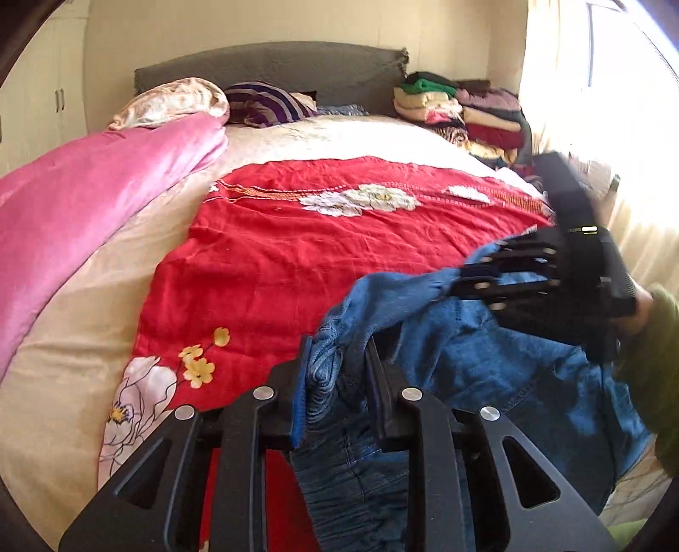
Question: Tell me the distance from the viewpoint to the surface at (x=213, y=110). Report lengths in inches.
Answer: The surface at (x=213, y=110) sits about 36.5 in away.

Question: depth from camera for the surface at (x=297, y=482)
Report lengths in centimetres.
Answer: Around 12.9 cm.

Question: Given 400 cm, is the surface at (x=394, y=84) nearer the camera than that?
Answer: Yes

